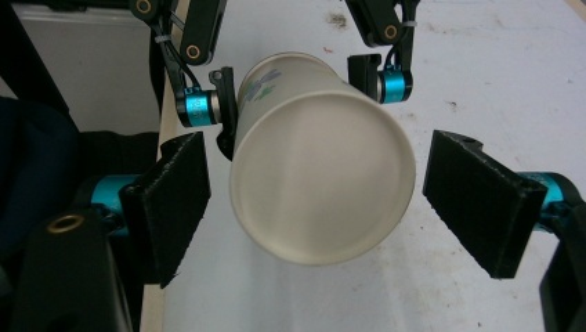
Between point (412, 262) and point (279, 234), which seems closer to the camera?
point (279, 234)

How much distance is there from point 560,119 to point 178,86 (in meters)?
0.357

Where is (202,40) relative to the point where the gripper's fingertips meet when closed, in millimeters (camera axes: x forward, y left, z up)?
(2, 43, 54)

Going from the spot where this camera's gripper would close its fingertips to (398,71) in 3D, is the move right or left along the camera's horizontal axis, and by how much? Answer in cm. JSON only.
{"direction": "right", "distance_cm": 3.9}

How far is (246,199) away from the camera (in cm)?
8.8

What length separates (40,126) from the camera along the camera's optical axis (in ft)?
0.991

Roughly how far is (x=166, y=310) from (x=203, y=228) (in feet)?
0.176

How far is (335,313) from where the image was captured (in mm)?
189

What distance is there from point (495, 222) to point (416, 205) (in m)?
0.165

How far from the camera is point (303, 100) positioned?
7.9 cm

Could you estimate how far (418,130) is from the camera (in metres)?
0.271

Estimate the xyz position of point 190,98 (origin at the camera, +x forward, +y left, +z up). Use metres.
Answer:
(0.124, 0.043, 0.028)

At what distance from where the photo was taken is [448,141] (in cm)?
9.5

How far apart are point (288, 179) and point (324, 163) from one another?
11mm

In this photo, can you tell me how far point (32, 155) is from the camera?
0.872 ft

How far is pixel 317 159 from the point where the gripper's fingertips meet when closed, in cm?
2.9

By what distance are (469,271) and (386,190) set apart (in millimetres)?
171

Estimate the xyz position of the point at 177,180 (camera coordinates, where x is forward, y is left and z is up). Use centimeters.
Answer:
(8.5, 3.3, -0.4)

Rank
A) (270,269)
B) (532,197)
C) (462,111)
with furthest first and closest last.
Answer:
(462,111), (270,269), (532,197)

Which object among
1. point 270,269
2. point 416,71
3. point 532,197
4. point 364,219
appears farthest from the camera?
point 416,71

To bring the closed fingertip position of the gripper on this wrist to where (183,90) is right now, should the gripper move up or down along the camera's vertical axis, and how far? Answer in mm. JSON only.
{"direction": "up", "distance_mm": 38}

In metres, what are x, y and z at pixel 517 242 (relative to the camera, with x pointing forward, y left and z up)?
(0.071, -0.054, -0.018)

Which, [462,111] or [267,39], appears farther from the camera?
[267,39]

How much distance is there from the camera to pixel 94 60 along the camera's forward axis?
3.662 ft

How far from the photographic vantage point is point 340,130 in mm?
82
